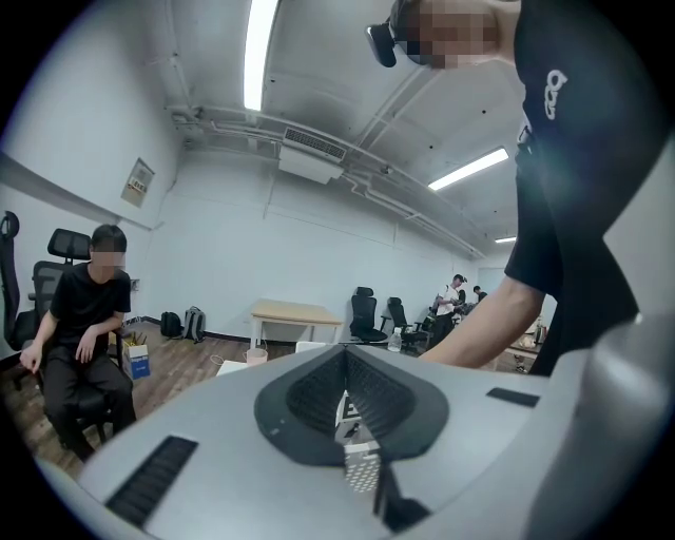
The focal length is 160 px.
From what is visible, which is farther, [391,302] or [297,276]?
[391,302]

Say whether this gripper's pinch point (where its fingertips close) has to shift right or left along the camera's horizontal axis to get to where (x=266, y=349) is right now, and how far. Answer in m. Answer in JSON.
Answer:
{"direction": "left", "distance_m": 1.149}

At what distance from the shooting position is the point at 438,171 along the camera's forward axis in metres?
2.641

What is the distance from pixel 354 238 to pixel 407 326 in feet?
6.412

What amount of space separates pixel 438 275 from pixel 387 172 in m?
3.200

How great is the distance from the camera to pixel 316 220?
275.9 cm

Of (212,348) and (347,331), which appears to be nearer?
(212,348)

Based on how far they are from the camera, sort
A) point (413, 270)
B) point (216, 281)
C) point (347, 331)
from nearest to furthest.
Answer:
1. point (216, 281)
2. point (347, 331)
3. point (413, 270)

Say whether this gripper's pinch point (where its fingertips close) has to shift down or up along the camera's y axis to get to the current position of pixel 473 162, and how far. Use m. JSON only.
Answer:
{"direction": "up", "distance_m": 1.370}

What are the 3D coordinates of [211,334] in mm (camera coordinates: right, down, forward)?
(-2036, 1032, 1994)

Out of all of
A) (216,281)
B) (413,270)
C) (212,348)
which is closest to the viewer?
(212,348)

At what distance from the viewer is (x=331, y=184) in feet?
9.481

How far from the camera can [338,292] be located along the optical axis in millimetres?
2867

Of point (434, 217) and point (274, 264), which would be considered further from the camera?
point (434, 217)

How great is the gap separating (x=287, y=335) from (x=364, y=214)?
8.903ft

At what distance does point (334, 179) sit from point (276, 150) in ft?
3.983

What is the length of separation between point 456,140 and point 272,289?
12.758 ft

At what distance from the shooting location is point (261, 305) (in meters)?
1.851

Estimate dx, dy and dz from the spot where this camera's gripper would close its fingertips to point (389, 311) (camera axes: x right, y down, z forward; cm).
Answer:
(103.9, 85.6, 317.1)

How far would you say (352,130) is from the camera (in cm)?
199.6

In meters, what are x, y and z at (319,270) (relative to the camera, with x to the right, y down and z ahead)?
(-0.381, 0.019, 2.749)

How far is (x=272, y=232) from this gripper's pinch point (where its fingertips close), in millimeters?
2689

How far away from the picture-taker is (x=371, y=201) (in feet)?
10.581

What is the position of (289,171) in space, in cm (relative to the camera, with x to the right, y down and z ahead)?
(-86.5, -165.4, 236.4)

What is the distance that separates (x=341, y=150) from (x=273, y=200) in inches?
53.69

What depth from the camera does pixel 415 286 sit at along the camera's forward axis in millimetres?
3607

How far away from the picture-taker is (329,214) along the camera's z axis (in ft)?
9.363
